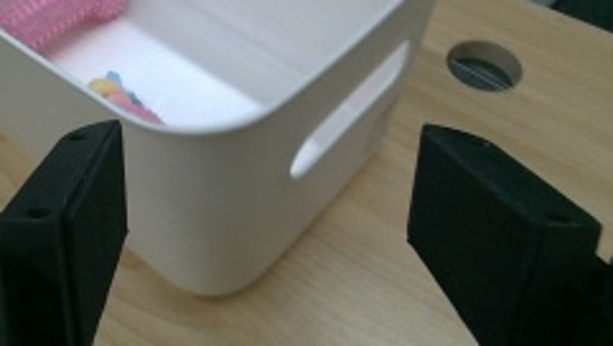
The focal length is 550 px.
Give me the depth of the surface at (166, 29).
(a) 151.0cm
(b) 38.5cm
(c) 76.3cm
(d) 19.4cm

(b)

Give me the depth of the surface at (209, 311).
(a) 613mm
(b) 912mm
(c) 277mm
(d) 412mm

(c)

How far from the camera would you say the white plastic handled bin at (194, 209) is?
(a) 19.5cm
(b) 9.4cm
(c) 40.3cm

(a)

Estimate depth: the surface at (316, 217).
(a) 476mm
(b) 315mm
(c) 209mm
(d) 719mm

(b)

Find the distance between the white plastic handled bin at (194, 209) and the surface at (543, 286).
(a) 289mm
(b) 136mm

(b)

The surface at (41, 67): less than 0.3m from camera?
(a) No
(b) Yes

(b)

